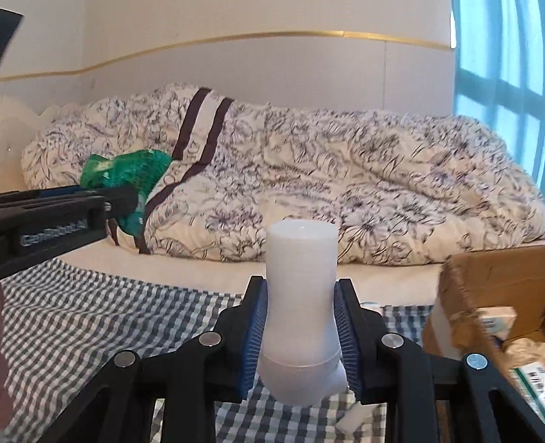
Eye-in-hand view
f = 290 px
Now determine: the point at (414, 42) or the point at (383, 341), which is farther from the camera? the point at (414, 42)
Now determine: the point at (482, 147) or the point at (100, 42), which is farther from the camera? the point at (100, 42)
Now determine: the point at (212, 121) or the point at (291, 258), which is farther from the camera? the point at (212, 121)
